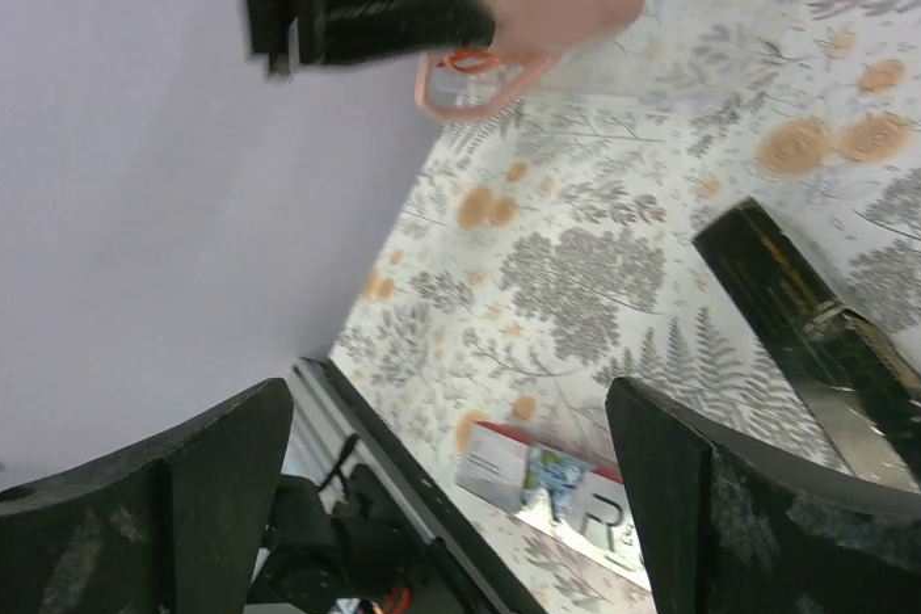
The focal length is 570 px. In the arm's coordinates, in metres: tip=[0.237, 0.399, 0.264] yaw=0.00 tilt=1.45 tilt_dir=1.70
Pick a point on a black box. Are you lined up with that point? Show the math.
Black box: pixel (873, 403)
Going straight down, the gripper lands at: (793, 511)
Gap right in the image ~ 0.058 m
Gap up in the image ~ 0.030 m
Image right, in the arm's axes = (cos(yaw), sin(yaw)) = (cos(0.00), sin(0.00)) = (1.000, 0.000)
Image up, in the arm's axes = (-sin(yaw), cos(yaw)) = (0.000, 1.000)
Move = gap right * image right + gap up * image up = 0.058 * (1.000, 0.000) + 0.030 * (0.000, 1.000) = (0.058, 0.030) m
New position = tip + move = (0.237, 0.399) + (0.058, 0.030) = (0.295, 0.429) m
Distance to move = sqrt(0.058**2 + 0.030**2) = 0.065 m
Lined up (within 0.02 m)? 0.065 >= 0.02, so no
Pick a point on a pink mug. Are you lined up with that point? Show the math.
Pink mug: pixel (545, 26)
Going straight down, the gripper lands at: (793, 511)
Gap right in the image ~ 0.016 m, ignoring height (the point only appears left of the landing spot because of the viewpoint)
Gap up in the image ~ 0.187 m
Image right, in the arm's axes = (cos(yaw), sin(yaw)) = (cos(0.00), sin(0.00)) = (1.000, 0.000)
Image up, in the arm's axes = (-sin(yaw), cos(yaw)) = (0.000, 1.000)
Move = gap right * image right + gap up * image up = 0.016 * (1.000, 0.000) + 0.187 * (0.000, 1.000) = (0.016, 0.187) m
New position = tip + move = (0.237, 0.399) + (0.016, 0.187) = (0.253, 0.586) m
Distance to move = sqrt(0.016**2 + 0.187**2) = 0.188 m
Lined up (within 0.02 m)? 0.188 >= 0.02, so no
